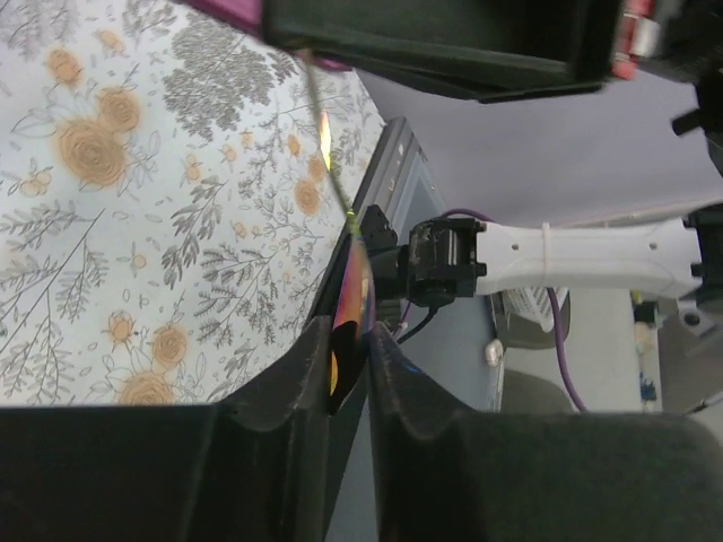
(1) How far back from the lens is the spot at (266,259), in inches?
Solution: 16.3 inches
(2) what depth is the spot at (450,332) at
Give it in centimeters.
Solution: 74.0 centimeters
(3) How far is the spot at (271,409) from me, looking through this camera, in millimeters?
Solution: 75 millimeters
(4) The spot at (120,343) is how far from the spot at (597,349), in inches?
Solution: 41.2 inches
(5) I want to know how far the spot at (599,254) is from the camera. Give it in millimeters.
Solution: 410 millimeters
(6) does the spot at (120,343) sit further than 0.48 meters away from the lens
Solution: no
